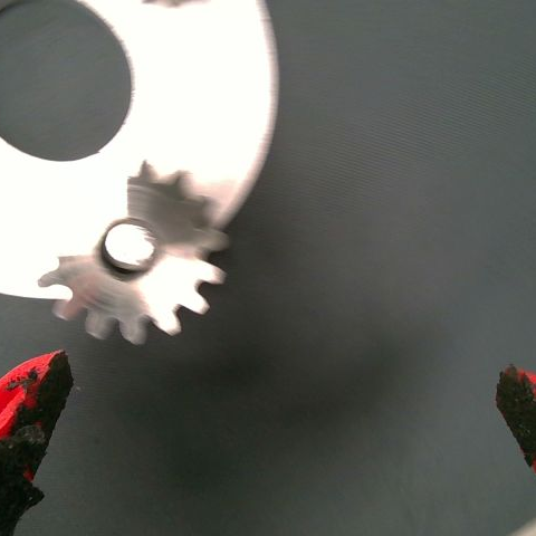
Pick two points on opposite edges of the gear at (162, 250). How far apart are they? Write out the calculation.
Real size ≈ 4.5 cm
Edges: (89, 333), (205, 202)
Size in pixels = √((205 − 89)² + (333 − 202)²) = 175 px
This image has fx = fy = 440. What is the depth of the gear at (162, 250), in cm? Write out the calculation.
Depth = focal length × real size / size in pixels = 440 × 4.5 / 175 = 11.3 cm
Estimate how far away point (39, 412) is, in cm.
8.4
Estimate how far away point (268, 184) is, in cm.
15.5
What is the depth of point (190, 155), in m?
0.140
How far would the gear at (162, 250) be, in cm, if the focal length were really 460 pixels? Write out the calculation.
Depth = focal length × real size / size in pixels = 460 × 4.5 / 175 = 11.8 cm
